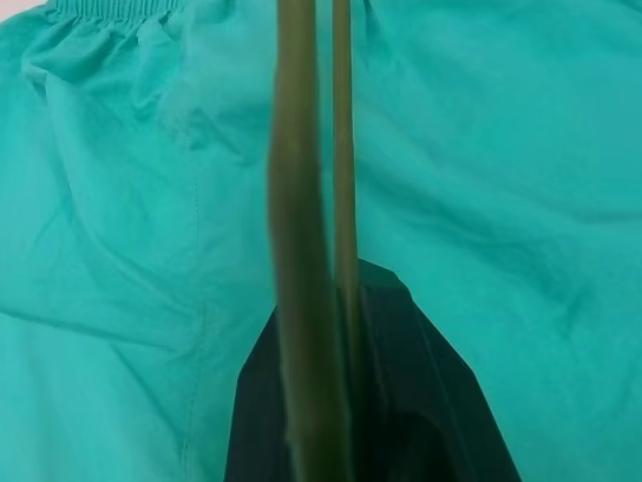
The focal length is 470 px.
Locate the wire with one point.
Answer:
(296, 245)

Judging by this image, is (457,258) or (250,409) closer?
(250,409)

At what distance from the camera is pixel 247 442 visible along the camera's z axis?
6.1cm

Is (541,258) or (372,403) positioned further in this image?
(541,258)

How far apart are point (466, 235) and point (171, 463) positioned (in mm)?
105

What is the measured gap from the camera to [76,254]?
160 millimetres

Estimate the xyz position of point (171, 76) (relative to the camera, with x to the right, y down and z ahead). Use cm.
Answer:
(-5.9, -6.5, 17.8)

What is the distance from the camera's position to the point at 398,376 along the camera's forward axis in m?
0.063

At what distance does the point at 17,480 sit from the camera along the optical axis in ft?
0.452

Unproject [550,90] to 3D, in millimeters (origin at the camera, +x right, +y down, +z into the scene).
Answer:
(73, -48, 150)

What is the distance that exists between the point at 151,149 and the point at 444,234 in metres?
0.108

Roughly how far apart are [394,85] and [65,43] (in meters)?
0.144

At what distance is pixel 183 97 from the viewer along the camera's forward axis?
166mm

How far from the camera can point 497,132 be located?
0.148 metres

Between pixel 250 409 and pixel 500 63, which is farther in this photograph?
pixel 500 63

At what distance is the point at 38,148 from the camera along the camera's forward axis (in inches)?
7.10

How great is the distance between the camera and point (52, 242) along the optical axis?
0.164m
